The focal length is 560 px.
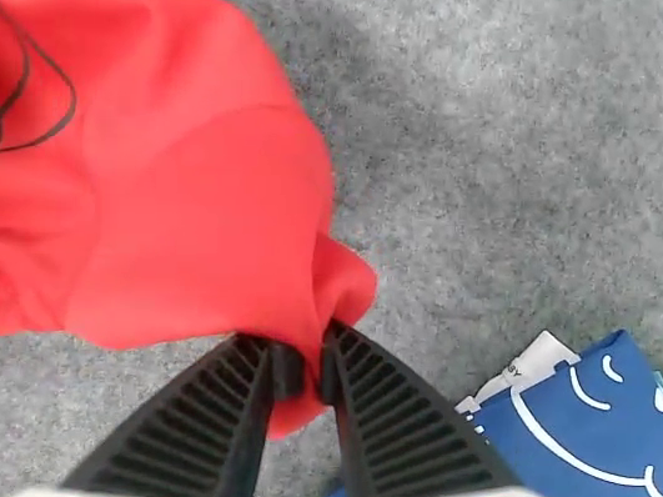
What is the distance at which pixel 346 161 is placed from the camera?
0.24 m

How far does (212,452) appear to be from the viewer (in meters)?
0.09

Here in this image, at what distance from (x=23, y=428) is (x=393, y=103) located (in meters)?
0.21

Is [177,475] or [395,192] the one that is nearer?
[177,475]

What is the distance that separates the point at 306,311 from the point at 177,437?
0.168 ft

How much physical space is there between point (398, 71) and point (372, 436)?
0.18 meters

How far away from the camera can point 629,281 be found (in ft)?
0.87

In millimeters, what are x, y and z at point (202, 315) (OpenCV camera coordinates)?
(-31, 16, 138)

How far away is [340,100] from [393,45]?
1.28 inches

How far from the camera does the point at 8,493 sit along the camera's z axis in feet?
0.80

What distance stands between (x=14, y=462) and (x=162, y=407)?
0.19 metres

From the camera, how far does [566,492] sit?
8.96 inches

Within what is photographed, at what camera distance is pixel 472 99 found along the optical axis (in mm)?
244

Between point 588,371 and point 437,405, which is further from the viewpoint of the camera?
point 588,371

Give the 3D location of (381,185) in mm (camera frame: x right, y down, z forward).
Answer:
(22, -28, 244)

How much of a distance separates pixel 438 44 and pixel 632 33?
0.09 m

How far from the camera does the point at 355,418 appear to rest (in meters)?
0.10

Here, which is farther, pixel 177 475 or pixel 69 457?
pixel 69 457

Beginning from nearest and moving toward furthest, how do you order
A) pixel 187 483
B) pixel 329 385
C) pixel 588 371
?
pixel 187 483
pixel 329 385
pixel 588 371

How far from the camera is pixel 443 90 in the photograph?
241 millimetres

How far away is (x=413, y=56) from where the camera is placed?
238 millimetres

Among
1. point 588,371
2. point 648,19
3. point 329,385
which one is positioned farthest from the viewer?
point 648,19

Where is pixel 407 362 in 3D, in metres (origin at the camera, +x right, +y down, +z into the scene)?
(0.035, 0.052, 0.258)
